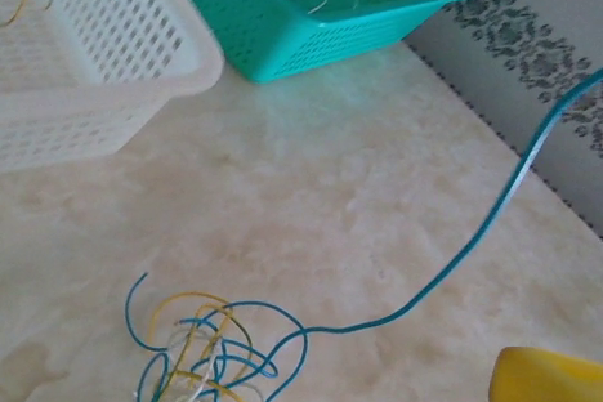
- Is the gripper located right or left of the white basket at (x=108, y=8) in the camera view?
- Right
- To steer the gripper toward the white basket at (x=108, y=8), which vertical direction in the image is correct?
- Up
